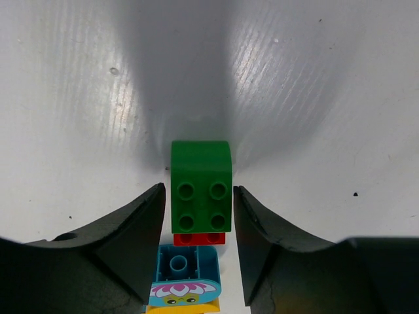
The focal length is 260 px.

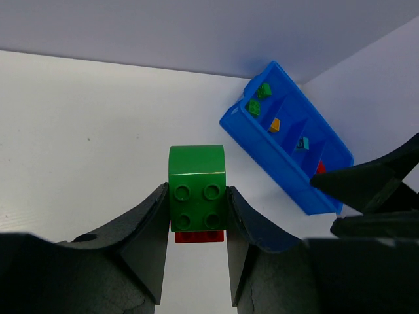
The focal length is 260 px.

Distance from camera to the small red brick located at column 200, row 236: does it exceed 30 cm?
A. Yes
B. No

B

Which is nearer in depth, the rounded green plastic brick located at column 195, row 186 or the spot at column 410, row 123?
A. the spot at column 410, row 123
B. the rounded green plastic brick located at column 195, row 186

B

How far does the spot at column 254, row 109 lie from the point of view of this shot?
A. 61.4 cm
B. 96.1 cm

A

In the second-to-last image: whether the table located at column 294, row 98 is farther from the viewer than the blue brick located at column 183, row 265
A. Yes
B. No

B

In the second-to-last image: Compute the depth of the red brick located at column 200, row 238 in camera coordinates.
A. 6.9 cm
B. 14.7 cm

B

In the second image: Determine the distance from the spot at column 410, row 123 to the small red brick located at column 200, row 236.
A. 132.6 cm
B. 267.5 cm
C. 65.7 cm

C

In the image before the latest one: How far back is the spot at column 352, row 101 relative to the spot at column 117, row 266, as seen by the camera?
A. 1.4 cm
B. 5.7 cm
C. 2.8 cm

B

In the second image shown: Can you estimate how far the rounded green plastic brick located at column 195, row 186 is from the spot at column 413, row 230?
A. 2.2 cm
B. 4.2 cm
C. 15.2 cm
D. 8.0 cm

C

